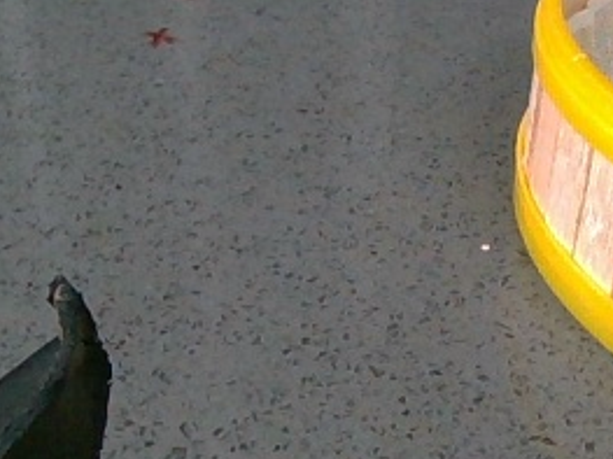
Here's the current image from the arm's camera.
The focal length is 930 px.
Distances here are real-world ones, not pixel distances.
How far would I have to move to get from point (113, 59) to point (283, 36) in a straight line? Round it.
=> Roughly 0.07 m in a straight line.
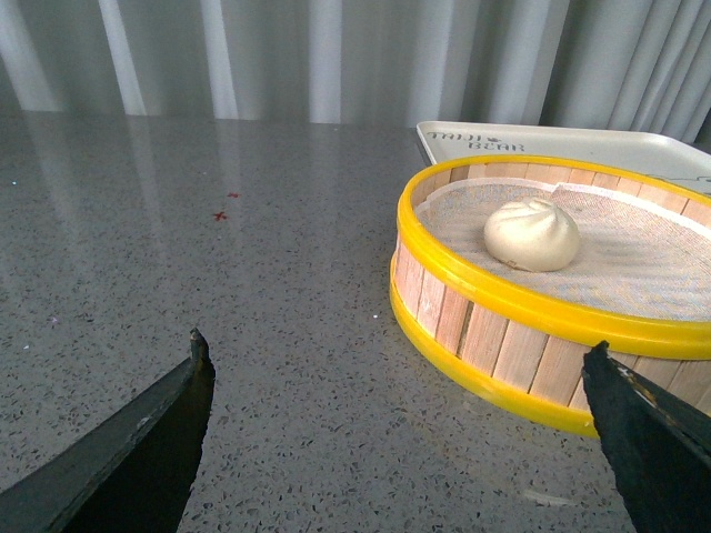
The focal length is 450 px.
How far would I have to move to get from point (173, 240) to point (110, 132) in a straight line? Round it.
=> Roughly 0.35 m in a straight line.
